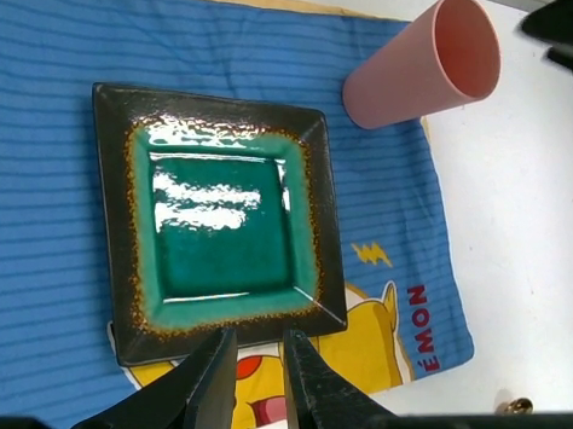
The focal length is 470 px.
Forward gap along the gripper's axis between gripper tips and the square plate at pixel 219,185? Answer: 9.2 inches
Euclidean distance, fingertips → the blue fabric at pixel 7,62? Answer: 12.0 inches
Q: lateral offset of the square plate at pixel 219,185 from the end effector's fingertips. Answer: left by 1.6 inches
